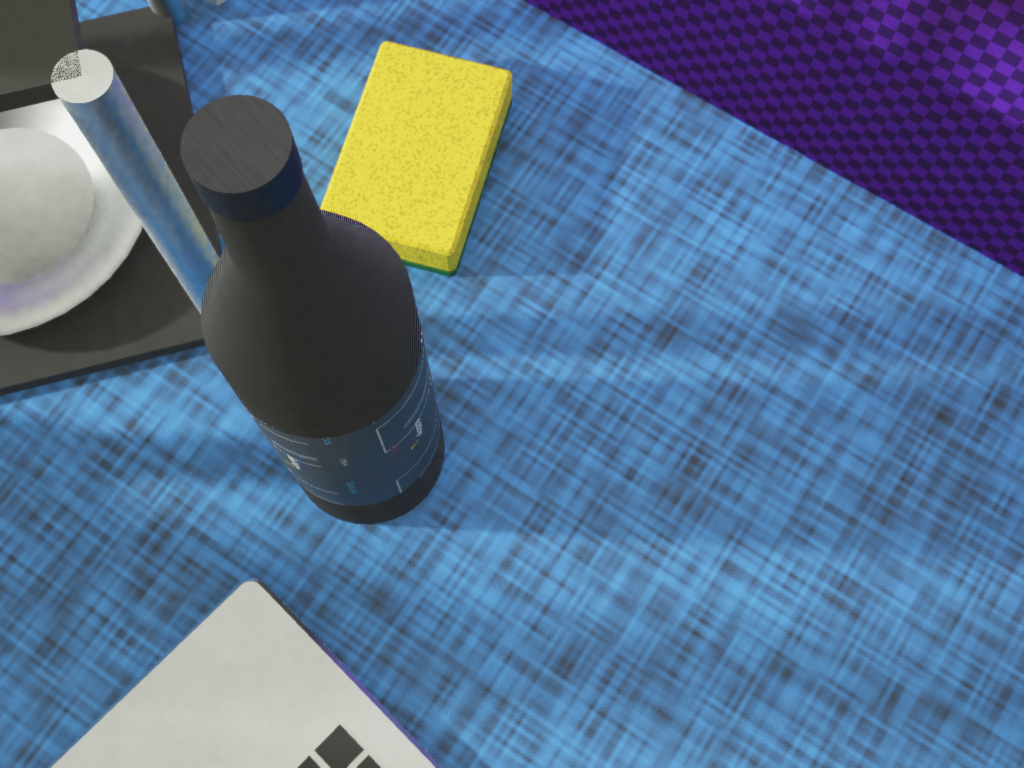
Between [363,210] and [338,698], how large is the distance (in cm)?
24.0

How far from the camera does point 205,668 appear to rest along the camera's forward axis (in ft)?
1.86

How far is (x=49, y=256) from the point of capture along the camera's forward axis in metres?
0.64

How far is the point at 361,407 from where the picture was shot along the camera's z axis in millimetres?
441

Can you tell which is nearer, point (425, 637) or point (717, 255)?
point (425, 637)

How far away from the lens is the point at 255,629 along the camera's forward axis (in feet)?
1.88

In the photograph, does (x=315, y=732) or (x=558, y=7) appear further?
(x=558, y=7)

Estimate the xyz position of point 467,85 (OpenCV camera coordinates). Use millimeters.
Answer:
(-23, -157, 648)

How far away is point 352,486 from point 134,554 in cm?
13.9

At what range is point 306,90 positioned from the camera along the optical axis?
68.1 cm

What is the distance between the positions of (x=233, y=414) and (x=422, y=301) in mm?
112

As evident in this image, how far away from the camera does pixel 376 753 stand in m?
0.56

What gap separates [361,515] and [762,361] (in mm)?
217

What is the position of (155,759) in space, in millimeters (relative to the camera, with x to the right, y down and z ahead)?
(-161, 170, 555)

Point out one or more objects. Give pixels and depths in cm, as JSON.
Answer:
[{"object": "sponge", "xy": [421, 152], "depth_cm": 63.5}]

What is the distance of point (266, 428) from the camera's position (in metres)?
0.47

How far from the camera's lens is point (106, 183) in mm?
644

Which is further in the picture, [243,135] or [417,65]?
[417,65]
